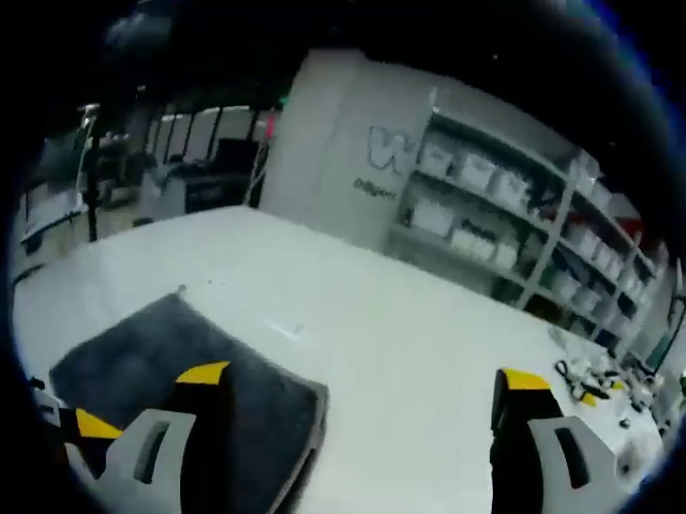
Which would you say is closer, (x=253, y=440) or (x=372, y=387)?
(x=253, y=440)

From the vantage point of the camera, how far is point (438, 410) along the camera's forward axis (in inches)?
11.71

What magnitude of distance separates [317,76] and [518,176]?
254.2cm

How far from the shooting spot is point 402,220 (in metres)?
2.14

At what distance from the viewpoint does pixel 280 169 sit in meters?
2.37

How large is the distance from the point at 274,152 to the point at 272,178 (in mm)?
317

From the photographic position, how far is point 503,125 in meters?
1.82

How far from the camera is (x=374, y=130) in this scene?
2.19 metres

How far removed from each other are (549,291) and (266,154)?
3474 mm

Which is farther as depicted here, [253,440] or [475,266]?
[475,266]

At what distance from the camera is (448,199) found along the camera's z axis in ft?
7.48

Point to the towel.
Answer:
[151,359]

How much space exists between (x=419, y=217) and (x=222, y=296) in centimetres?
196.7

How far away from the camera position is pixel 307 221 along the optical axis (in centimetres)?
256.9

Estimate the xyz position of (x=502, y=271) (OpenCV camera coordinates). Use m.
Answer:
(1.395, 0.038, 1.876)

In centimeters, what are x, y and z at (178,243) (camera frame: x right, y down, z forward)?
(-51.9, -7.0, 50.5)

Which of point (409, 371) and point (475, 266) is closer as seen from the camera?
point (409, 371)

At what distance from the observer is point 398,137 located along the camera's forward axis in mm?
2178
